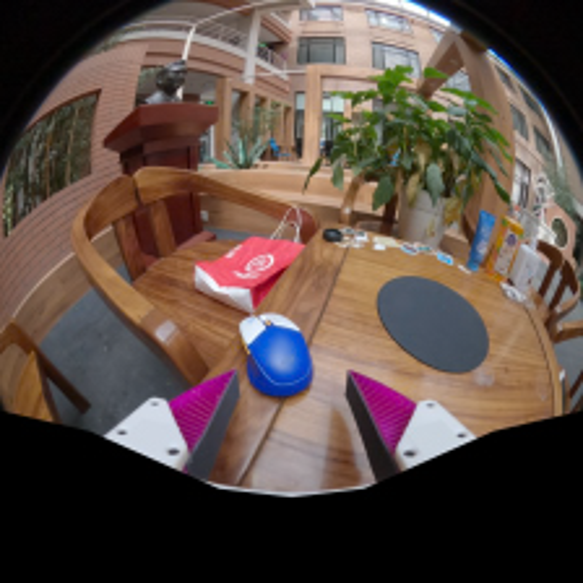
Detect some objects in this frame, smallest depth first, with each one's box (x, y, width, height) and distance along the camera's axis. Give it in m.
blue computer mouse: [239, 312, 73, 84]; 0.198 m
round black mat: [377, 276, 112, 96]; 0.297 m
small black round object: [323, 229, 21, 13]; 0.480 m
sticker: [401, 242, 18, 13]; 0.498 m
sticker: [416, 242, 19, 13]; 0.512 m
wooden chair: [73, 167, 216, 218]; 0.550 m
red paper bag: [195, 237, 110, 75]; 0.608 m

